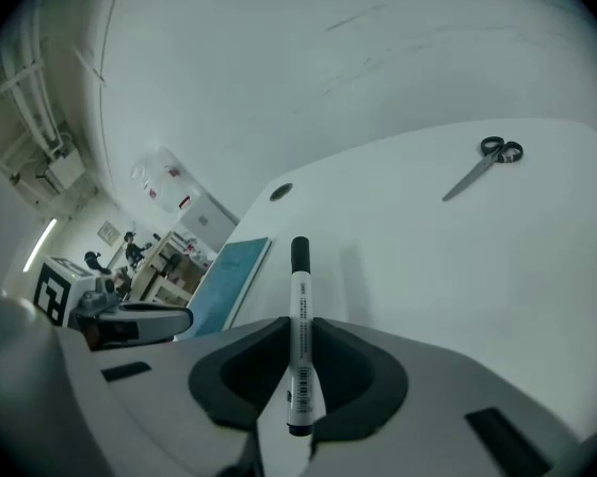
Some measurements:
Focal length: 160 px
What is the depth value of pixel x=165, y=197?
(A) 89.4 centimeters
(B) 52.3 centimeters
A
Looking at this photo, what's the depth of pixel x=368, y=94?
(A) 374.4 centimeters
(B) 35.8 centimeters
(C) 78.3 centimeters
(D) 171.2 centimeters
B
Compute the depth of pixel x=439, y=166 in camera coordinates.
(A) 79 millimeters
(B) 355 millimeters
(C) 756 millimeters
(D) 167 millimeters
D
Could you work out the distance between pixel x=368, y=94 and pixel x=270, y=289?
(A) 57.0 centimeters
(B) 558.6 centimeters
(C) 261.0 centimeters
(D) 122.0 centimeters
A
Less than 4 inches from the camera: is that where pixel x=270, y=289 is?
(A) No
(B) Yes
A
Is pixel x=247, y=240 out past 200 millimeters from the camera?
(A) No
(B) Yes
B
